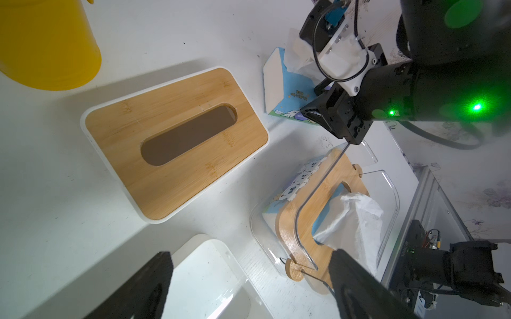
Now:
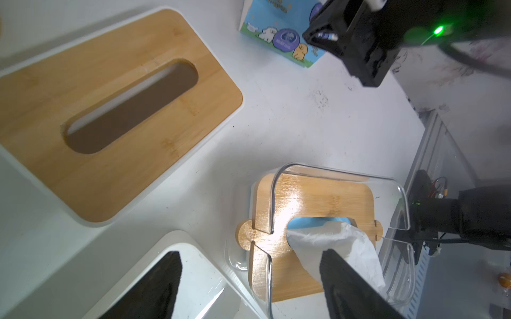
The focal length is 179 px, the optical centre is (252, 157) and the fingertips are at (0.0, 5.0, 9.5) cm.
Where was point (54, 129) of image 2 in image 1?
[136, 144]
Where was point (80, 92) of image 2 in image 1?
[157, 120]
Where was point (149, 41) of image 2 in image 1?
[206, 89]
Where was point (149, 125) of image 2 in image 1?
[199, 150]
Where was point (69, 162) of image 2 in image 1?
[141, 170]
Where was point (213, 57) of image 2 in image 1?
[249, 104]
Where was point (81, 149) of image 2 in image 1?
[151, 162]
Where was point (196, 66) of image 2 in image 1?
[237, 110]
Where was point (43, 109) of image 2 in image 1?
[132, 129]
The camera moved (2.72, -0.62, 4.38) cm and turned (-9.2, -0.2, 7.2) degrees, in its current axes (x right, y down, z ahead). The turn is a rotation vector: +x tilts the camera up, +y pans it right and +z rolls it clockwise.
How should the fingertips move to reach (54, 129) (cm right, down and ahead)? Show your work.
Match in image 1: (136, 144)
Lens distortion: small
Without the rotation = (136, 144) rotated by (9.2, 0.2, -7.2) degrees = (132, 130)
Parallax in x = 132 - 54 = 78 px
Pixels from centre = 132 - 252 = -120 px
Depth = (focal length * move right - pixels from centre * move ahead) / parallax = (179 * 2.72 - (-120) * 4.38) / 78 = (486.88 - (-525.6)) / 78 = 1012.48 / 78 = 13.0 cm
Right of the camera = (x - centre x) * depth / focal length = (54 - 252) * 13.0 / 179 = -14.4 cm
Down from the camera = (y - centre y) * depth / focal length = (129 - 157) * 13.0 / 179 = -2.0 cm
Offset = (right, down, depth) - fingertips = (-14.4, -2.0, 13.0) - (0.0, 5.0, 9.5) = (-14.4, -7.0, 3.5) cm
Is that point where the fingertips would close? no
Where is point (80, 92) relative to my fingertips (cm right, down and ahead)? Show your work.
Match in image 1: (157, 120)
Lens distortion: small
Without the rotation = (157, 120) rotated by (9.2, 0.2, -7.2) degrees = (148, 102)
Parallax in x = 148 - 80 = 68 px
Pixels from centre = 148 - 252 = -104 px
Depth = (focal length * move right - pixels from centre * move ahead) / parallax = (179 * 2.72 - (-104) * 4.38) / 68 = (486.88 - (-455.52)) / 68 = 942.4 / 68 = 13.9 cm
Right of the camera ~ -13.3 cm
Down from the camera ~ -4.7 cm
Offset = (right, down, depth) - fingertips = (-13.3, -4.7, 13.9) - (0.0, 5.0, 9.5) = (-13.3, -9.7, 4.4) cm
Is that point where the fingertips would close? no
